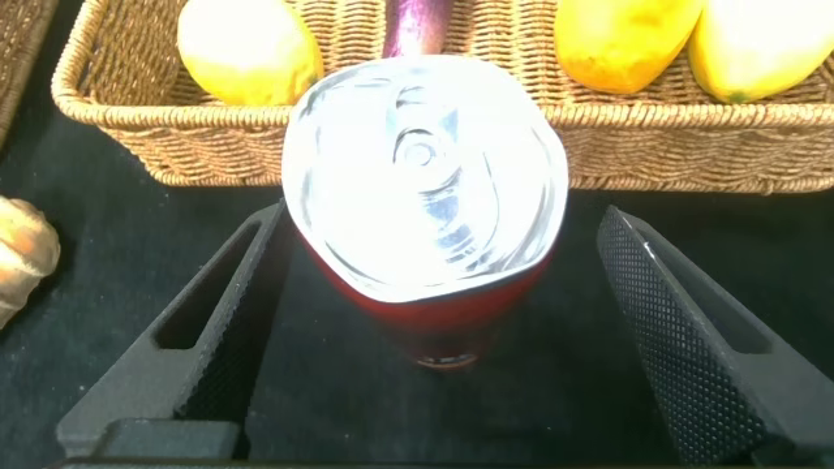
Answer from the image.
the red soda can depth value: 8.1 cm
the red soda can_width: 5.5 cm
